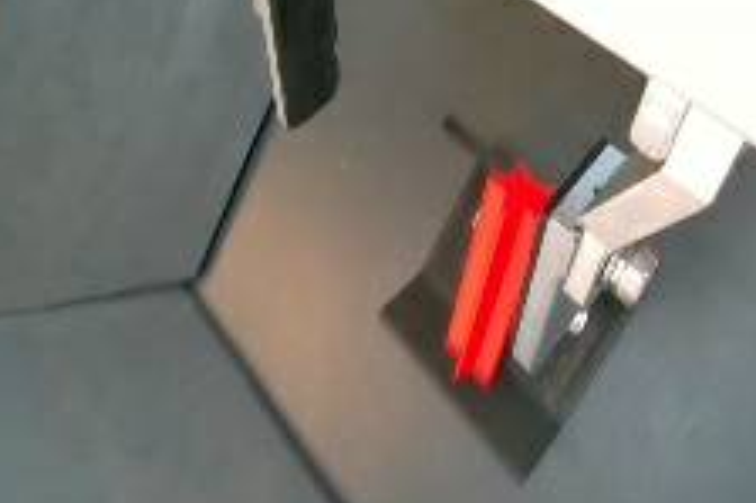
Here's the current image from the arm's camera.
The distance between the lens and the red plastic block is 29 cm.
